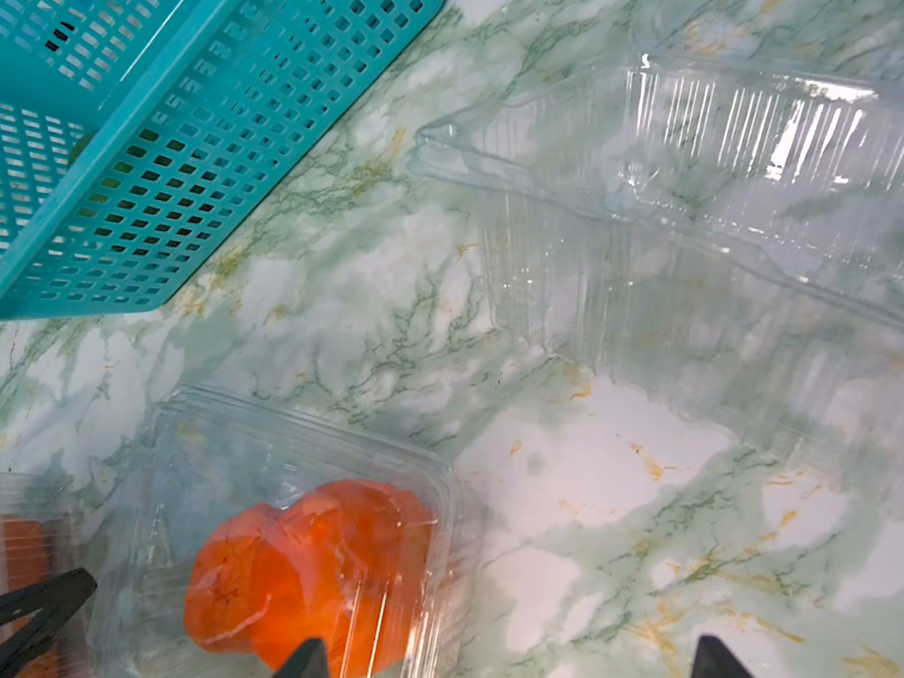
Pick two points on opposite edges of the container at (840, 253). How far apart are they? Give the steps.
Physical size ≈ 13.4 cm
Edges: (803, 459), (872, 83)
Size in the image = √((872 − 803)² + (459 − 83)²) = 382 px
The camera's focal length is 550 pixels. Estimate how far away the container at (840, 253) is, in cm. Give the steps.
Distance = focal length × physical size ÷ size in the image = 550 × 13.4 ÷ 382 = 19.3 cm
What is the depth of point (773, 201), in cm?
21.6
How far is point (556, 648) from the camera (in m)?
0.223
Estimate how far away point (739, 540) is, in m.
0.202
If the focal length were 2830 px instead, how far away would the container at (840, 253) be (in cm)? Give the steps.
Distance = focal length × physical size ÷ size in the image = 2830 × 13.4 ÷ 382 = 99.3 cm
